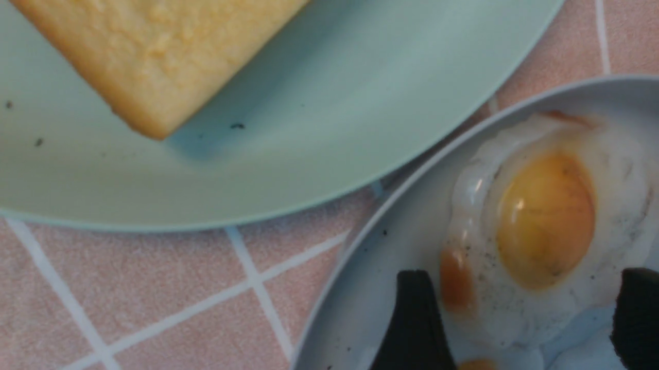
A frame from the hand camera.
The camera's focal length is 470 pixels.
what depth is the point at (280, 161) at
Answer: About 10.7 centimeters
What depth would a depth sensor at the camera report for the point at (101, 247)?
Answer: About 11.2 centimeters
Please give distance of the point at (392, 243) from the point at (101, 247).
Answer: About 7.2 centimeters
Is the point at (198, 21) more remote from the camera than the point at (332, 68)? Reply YES or NO.
Answer: NO
In this picture, how far from the camera is the point at (512, 321)?
Answer: About 13.5 centimeters
Could you check if the point at (172, 89) is closer to the camera than 20 centimeters? Reply YES or NO.
Answer: YES
